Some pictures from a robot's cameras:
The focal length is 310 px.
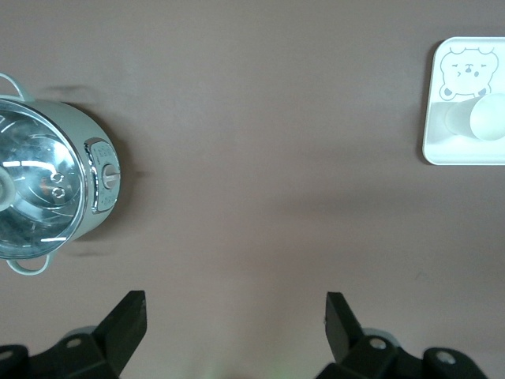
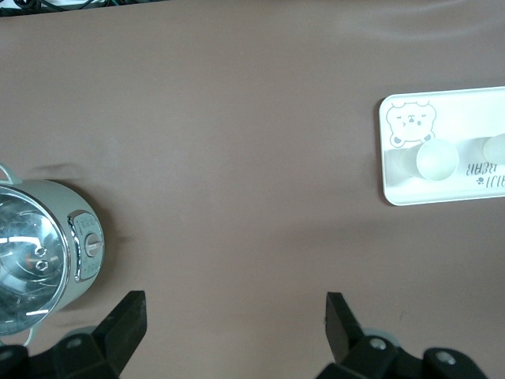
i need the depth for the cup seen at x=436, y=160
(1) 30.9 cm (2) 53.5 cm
2
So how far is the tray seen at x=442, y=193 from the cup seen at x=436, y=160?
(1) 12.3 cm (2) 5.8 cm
1
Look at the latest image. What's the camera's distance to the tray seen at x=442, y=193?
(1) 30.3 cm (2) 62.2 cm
2
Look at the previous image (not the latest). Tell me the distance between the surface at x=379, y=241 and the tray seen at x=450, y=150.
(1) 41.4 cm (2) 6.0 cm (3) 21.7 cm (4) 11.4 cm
3
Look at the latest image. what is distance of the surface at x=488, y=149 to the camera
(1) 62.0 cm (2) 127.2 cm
1
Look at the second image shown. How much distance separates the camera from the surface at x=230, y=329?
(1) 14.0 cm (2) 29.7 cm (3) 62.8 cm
3
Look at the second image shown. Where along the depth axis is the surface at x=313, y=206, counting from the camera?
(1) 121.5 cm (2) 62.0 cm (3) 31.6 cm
2
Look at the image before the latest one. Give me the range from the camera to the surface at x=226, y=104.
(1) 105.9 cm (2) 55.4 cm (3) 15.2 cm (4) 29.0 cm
2
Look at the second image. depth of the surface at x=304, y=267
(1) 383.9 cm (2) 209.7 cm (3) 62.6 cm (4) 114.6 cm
3
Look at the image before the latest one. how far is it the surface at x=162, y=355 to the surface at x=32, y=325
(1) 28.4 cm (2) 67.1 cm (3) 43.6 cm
1
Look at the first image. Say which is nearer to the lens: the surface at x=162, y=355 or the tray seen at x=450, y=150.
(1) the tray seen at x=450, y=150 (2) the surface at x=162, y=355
1
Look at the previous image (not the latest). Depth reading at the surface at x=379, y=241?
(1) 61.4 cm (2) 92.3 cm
1
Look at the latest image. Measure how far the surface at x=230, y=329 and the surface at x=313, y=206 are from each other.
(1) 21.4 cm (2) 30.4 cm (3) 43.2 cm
2
